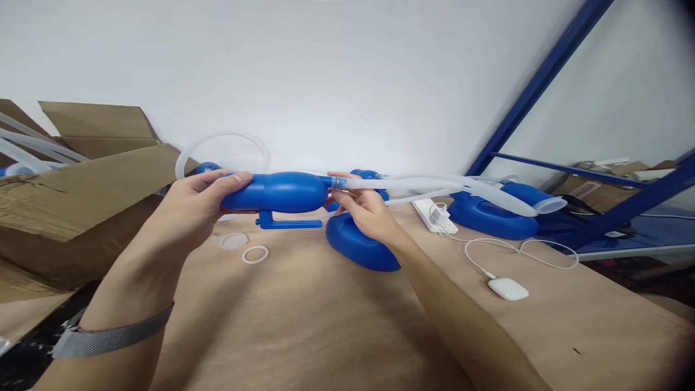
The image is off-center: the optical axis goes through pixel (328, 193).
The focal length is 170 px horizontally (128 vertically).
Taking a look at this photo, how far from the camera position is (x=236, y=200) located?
0.580 feet

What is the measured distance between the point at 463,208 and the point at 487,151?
0.32 meters

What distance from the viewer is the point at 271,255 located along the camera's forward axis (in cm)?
39.7

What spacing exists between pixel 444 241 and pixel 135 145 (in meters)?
0.92

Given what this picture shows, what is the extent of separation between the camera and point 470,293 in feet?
1.10

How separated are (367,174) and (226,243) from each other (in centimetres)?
45.2

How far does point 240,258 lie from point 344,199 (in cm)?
32.8

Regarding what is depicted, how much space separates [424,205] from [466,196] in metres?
0.13

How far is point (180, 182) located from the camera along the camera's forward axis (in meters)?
0.18

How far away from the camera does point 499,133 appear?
0.58 meters

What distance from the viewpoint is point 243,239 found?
43.8 cm

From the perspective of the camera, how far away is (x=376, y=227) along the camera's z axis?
0.22 meters

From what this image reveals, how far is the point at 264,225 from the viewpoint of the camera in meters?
0.21

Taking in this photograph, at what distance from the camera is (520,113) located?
21.11 inches

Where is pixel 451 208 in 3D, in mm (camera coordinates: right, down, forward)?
(415, 66, 567)

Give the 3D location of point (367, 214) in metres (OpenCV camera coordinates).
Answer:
(0.051, 0.035, 0.223)

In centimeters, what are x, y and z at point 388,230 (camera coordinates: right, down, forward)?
(7.9, 6.5, 22.3)
